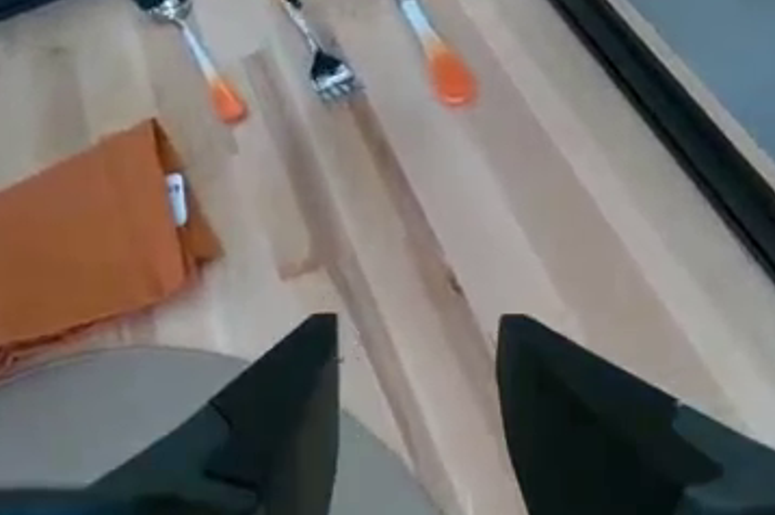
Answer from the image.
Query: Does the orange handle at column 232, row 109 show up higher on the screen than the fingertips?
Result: Yes.
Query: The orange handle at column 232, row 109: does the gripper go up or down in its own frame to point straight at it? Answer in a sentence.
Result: To aim directly at the orange handle at column 232, row 109, the end effector must shift, in its own frame, down.
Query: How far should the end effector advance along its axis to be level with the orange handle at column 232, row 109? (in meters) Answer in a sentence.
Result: The axial distance from the jaws to the orange handle at column 232, row 109 is 0.365 meters.
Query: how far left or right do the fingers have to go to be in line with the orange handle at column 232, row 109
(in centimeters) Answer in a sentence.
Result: Centering the tool tip on the orange handle at column 232, row 109 calls for a sideways translation of 9.0 centimeters to the left.
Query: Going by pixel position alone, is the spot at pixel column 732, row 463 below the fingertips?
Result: Yes.
